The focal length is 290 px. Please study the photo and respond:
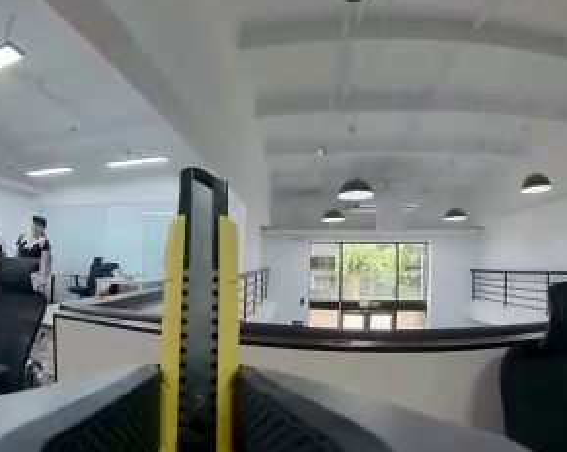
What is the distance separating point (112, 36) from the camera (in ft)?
3.38

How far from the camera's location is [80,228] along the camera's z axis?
5.40 metres

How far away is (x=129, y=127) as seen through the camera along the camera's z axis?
4.93 metres

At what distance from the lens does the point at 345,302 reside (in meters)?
7.34

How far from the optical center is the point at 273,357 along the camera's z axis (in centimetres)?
73.5

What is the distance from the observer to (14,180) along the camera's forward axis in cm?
501.9

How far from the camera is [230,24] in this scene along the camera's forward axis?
2.91 meters

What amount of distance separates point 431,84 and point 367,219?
3.81 metres

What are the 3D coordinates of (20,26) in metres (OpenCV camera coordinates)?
(-2.738, -2.309, 2.038)

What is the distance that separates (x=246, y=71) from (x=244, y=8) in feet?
3.45

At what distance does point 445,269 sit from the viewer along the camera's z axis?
7.12 m

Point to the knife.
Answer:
(195,365)

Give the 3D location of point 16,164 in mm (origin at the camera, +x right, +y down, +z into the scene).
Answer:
(-6059, -1509, 4950)

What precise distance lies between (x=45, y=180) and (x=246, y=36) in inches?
232.07

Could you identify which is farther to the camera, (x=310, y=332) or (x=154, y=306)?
(x=154, y=306)

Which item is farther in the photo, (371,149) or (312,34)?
(371,149)

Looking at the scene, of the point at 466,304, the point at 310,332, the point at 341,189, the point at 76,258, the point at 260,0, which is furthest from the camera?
the point at 466,304

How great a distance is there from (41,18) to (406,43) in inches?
164.94
